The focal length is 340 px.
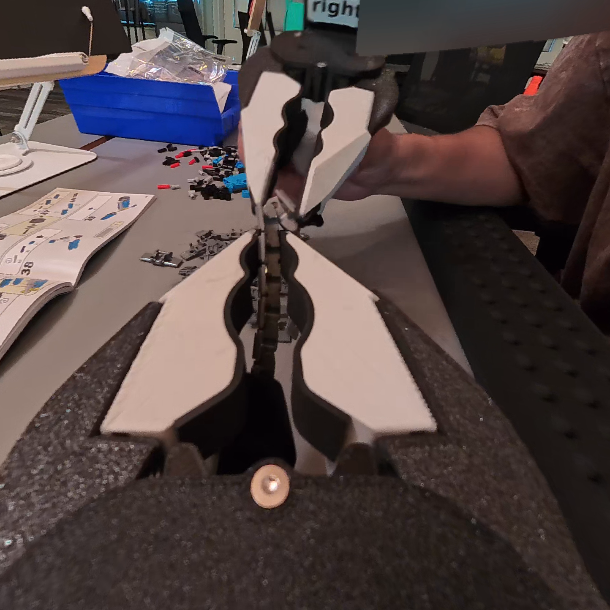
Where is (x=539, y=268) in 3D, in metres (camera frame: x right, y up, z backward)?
(0.206, 0.037, -0.324)

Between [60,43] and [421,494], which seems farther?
[60,43]

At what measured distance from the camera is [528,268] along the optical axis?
1.065ft

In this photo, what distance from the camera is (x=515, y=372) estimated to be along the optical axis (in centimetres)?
23.3

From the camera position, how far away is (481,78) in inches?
48.10

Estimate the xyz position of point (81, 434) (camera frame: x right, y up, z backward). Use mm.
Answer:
(-41, -23, -62)

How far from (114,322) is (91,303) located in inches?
1.32

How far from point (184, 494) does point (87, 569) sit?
0.044ft

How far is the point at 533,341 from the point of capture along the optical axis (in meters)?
0.254

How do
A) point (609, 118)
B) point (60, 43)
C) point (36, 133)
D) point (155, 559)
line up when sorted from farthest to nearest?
point (36, 133), point (60, 43), point (609, 118), point (155, 559)

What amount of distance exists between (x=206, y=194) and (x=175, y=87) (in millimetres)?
242

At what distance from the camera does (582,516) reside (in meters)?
0.175

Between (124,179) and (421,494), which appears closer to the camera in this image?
(421,494)

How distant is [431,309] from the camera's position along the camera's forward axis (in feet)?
0.981

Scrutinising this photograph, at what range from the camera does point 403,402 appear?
7.3 cm

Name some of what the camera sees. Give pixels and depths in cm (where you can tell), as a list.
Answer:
- grey linked track chain (268,303)
- grey table (115,299): 26.1 cm

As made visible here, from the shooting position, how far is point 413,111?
1364 millimetres

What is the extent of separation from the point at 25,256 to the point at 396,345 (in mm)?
323
